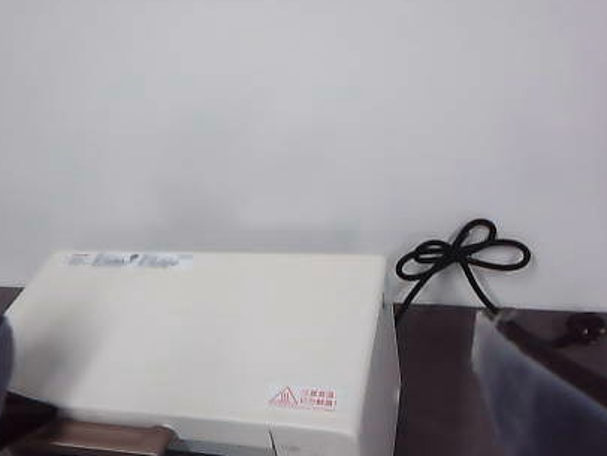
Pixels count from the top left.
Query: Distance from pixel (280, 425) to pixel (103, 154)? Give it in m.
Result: Around 0.495 m.
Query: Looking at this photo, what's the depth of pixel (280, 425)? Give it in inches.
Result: Estimated at 19.4 in.
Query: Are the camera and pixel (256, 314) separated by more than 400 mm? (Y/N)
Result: Y.
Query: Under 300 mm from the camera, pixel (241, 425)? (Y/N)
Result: N.
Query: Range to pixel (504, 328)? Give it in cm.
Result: About 12.8 cm.
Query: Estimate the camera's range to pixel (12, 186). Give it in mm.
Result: Looks like 912 mm.
